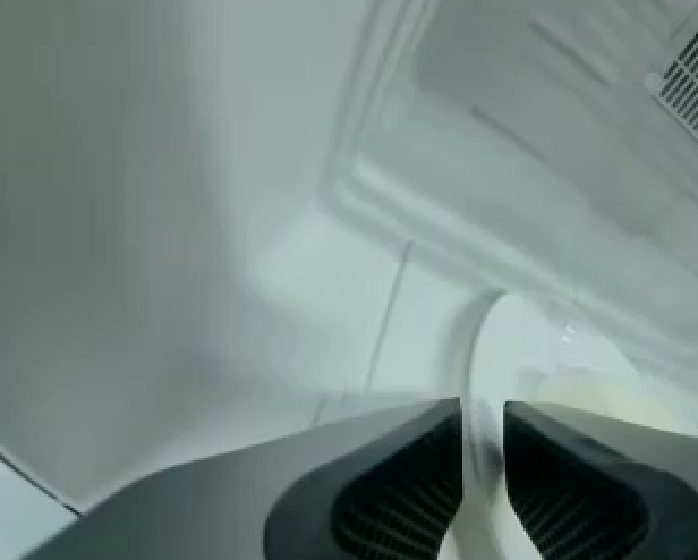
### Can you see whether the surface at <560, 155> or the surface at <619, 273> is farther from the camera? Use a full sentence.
Depth comparison of the surface at <560, 155> and the surface at <619, 273>: the farther is the surface at <619, 273>.

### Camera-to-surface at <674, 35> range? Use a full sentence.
The surface at <674, 35> has a depth from the camera of 99 mm.

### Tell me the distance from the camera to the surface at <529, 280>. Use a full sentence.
Measured from the camera, the surface at <529, 280> is 208 mm away.

